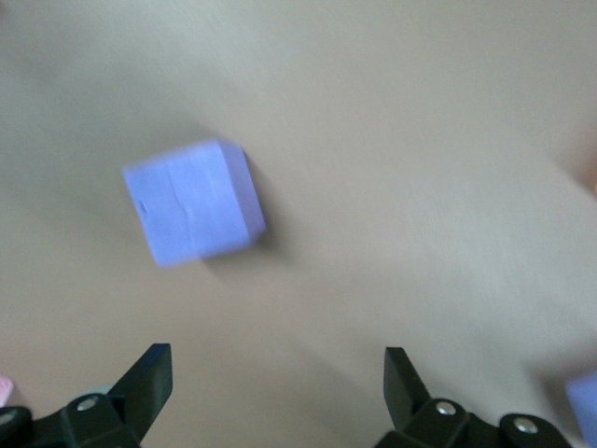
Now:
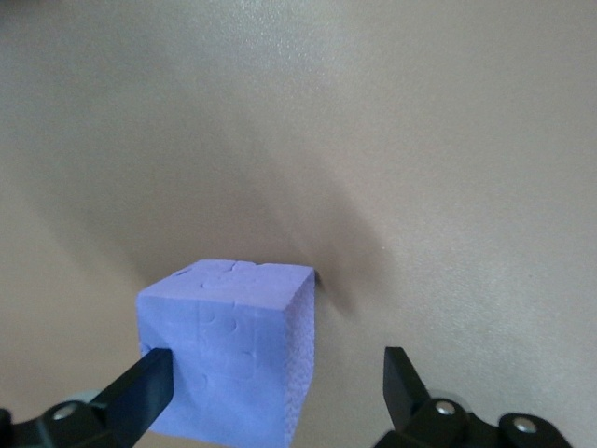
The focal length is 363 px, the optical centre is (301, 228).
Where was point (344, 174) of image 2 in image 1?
[238, 70]
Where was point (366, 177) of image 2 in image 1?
[253, 68]
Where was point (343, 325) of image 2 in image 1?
[273, 181]
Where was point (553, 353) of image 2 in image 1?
[422, 154]
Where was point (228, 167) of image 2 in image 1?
[158, 91]
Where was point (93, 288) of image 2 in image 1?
[89, 213]
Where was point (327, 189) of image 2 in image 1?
[230, 85]
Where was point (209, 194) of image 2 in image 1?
[150, 115]
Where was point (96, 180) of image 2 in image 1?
[68, 131]
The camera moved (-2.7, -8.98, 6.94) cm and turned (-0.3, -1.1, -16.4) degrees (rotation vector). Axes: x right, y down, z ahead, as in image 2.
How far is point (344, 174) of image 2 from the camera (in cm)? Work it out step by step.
Match in image 1: (238, 70)
Lens distortion: small
With the camera's turn undone = (238, 70) rotated by (0.3, 1.1, 16.4) degrees = (292, 58)
Parallax in y = 58 - 174 = -116 px
Pixels from centre = 58 - 228 = -170 px
Depth = (focal length * move down - pixels from centre * move ahead) / parallax = (363 * (-8.98) - (-170) * 6.94) / (-116) = (-3259.74 - (-1179.8)) / (-116) = -2079.94 / (-116) = 17.9 cm
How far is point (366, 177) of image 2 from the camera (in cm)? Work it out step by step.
Match in image 1: (253, 68)
Lens distortion: small
With the camera's turn undone = (253, 68) rotated by (0.3, 1.1, 16.4) degrees = (307, 60)
Parallax in y = 60 - 177 = -117 px
Pixels from centre = 60 - 228 = -168 px
Depth = (focal length * move down - pixels from centre * move ahead) / parallax = (363 * (-8.98) - (-168) * 6.94) / (-117) = (-3259.74 - (-1165.92)) / (-117) = -2093.82 / (-117) = 17.9 cm
